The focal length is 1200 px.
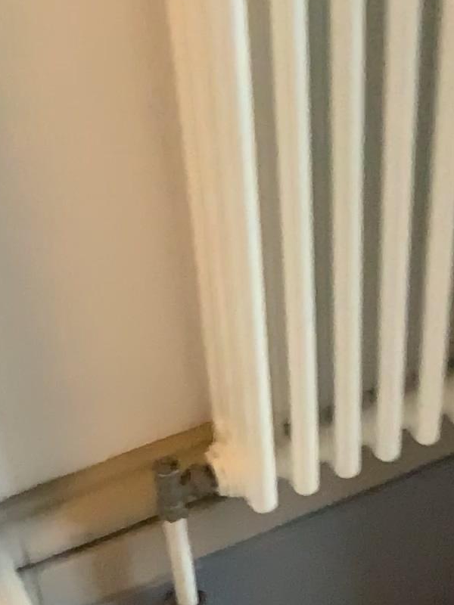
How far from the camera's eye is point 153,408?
119 centimetres

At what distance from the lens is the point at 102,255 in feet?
3.49

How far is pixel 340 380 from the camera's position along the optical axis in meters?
1.10

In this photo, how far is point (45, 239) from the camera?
40.5 inches

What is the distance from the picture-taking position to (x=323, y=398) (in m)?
1.10

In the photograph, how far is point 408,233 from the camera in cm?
105

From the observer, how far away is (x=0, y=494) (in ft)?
3.76

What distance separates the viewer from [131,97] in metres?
0.99
